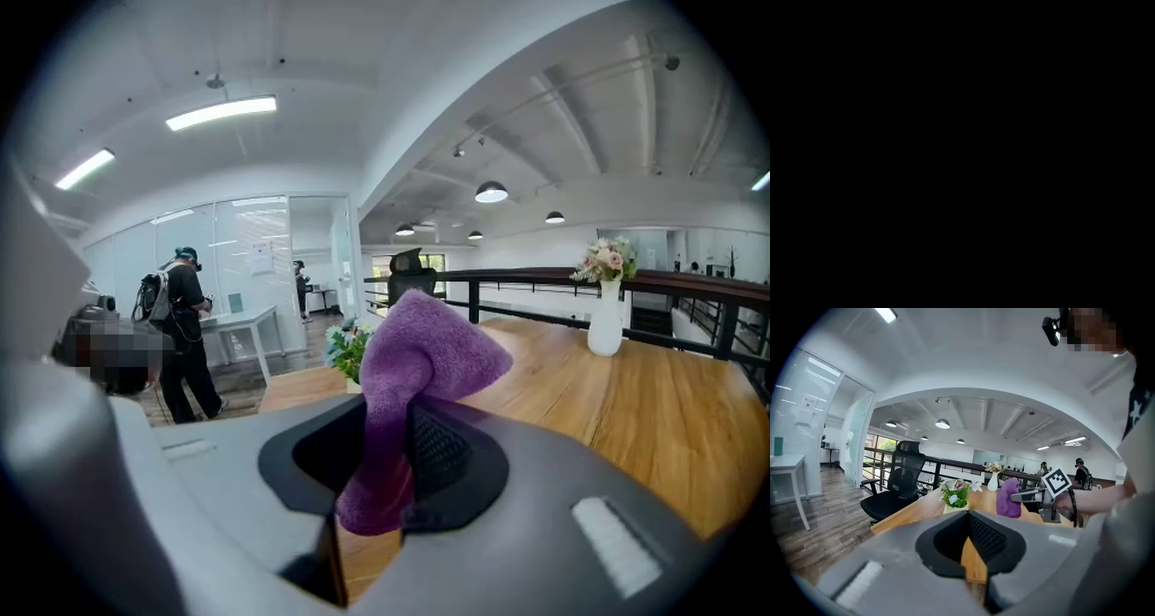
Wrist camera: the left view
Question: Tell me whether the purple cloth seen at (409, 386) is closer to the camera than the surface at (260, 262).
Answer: Yes.

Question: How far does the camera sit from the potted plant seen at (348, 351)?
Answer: Roughly 29.3 cm.

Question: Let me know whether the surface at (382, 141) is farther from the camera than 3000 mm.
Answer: No.

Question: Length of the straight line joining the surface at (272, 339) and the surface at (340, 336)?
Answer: 273.0 cm

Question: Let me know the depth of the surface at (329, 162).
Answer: 246.3 cm from the camera.

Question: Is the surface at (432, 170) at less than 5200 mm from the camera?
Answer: Yes.

